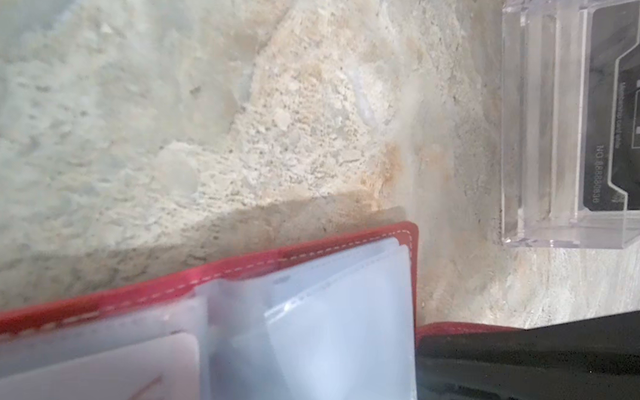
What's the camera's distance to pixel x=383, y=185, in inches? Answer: About 5.2 inches
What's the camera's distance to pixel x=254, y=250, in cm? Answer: About 9.9 centimetres
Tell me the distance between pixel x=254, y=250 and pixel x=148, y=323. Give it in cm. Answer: About 2.9 centimetres
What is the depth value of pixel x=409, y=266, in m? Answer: About 0.139 metres
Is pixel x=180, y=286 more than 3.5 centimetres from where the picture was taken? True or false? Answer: True
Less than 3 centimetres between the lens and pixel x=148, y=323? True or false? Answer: False
